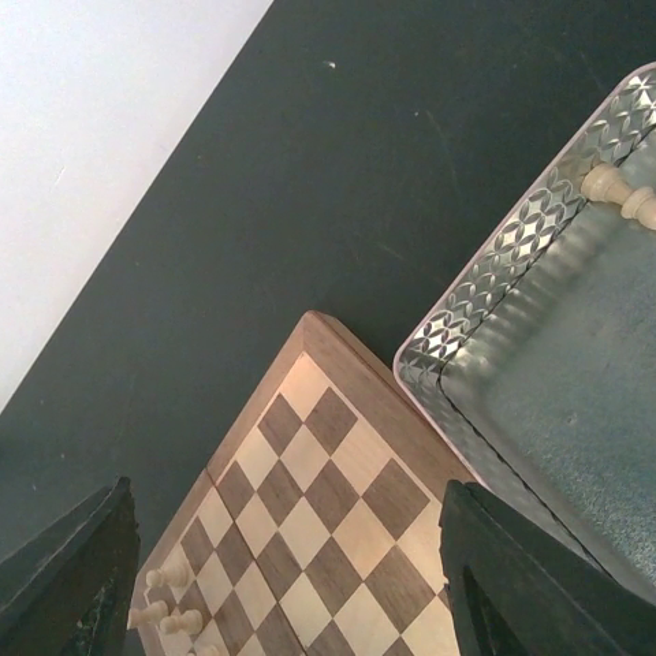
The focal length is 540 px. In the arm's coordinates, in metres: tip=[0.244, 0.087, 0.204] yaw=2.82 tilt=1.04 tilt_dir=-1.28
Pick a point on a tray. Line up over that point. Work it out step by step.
Tray: at (559, 365)
Spot straight below the gripper: (610, 511)
Offset right in the picture ≈ -0.009 m
Offset up in the picture ≈ 0.065 m
Picture right, in the arm's axes = (cos(yaw), sin(yaw)) = (cos(2.82), sin(2.82)) = (-0.949, 0.316)
Picture up, in the arm's axes = (-sin(yaw), cos(yaw)) = (-0.316, -0.949)
Move = offset right · picture right + offset up · picture up = -0.009 · (-0.949, 0.316) + 0.065 · (-0.316, -0.949) = (-0.012, -0.065) m
Goal = tip + move = (0.244, 0.087) + (-0.012, -0.065) = (0.232, 0.022) m
Distance to move = √((-0.012)² + (-0.065)²) = 0.066 m
Lined up to begin with (within 0.02 m)? 0.066 ≥ 0.02, so no
